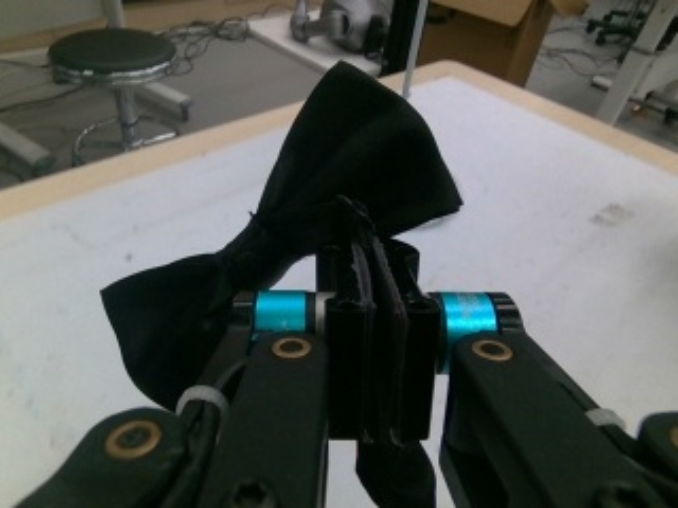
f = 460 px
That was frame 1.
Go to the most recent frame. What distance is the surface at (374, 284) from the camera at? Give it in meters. 0.094 m
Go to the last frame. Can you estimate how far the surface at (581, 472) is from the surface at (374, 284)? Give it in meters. 0.051 m
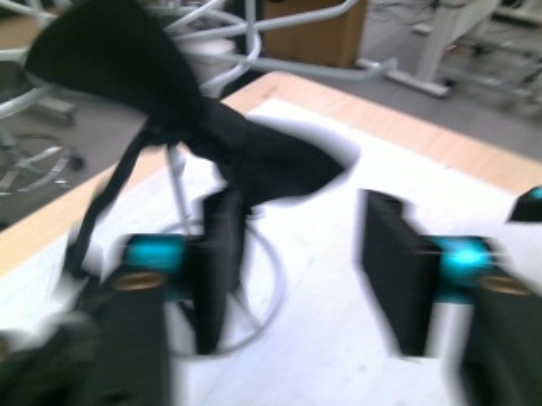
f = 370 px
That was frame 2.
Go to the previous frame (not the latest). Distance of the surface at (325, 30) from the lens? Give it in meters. 2.358 m
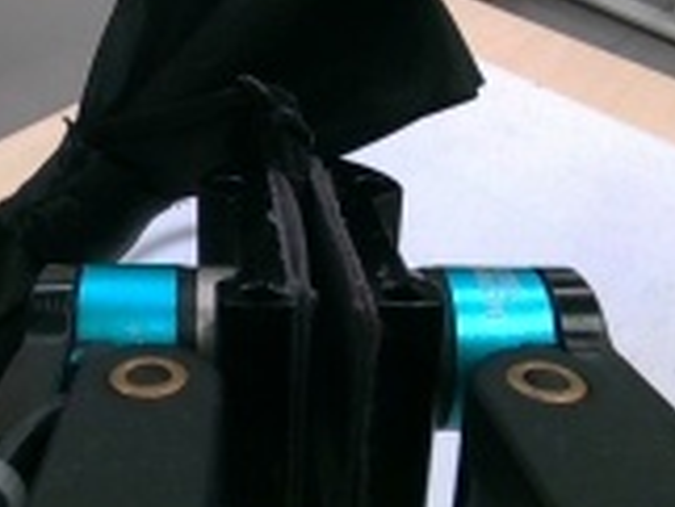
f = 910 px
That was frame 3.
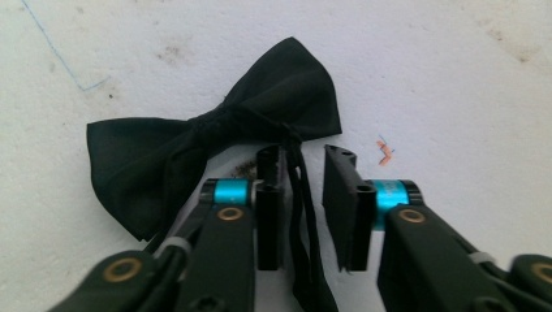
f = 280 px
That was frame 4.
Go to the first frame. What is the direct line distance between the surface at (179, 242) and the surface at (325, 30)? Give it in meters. 2.317 m
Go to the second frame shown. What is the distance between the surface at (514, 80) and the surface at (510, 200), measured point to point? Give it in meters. 1.841 m
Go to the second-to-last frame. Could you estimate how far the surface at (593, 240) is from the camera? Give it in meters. 0.476 m
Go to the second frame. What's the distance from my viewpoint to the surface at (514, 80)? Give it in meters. 1.848 m
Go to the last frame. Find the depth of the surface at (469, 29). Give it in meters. 0.146 m
